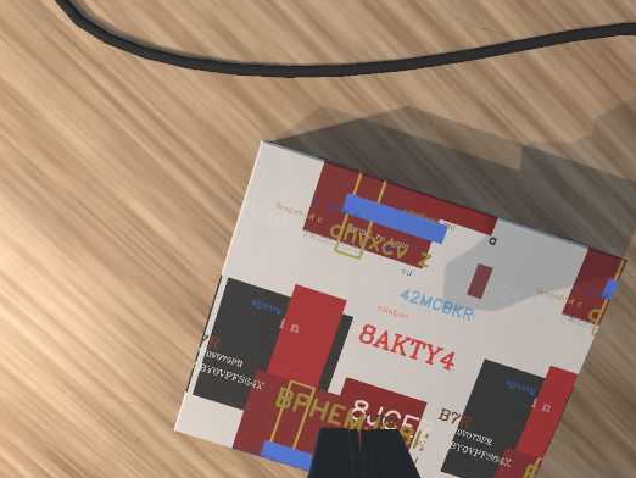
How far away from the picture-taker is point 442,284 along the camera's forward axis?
0.199 metres

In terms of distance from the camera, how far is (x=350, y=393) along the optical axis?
8.13 inches

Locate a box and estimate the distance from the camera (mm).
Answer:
(395,329), 202 mm

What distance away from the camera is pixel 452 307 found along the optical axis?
200mm

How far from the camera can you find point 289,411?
208mm

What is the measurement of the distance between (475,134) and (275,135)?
8.4 centimetres

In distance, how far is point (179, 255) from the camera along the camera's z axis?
0.780ft

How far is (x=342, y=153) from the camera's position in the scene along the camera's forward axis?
229 millimetres

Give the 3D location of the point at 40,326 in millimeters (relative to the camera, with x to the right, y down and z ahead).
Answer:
(-125, 39, 244)

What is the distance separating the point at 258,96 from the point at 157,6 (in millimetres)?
54

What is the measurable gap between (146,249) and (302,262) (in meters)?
0.080

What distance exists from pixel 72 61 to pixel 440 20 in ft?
0.502

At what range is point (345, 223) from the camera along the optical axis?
19.6 cm

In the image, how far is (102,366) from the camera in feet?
0.810

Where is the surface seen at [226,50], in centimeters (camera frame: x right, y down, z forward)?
(-3.8, -7.8, 22.3)
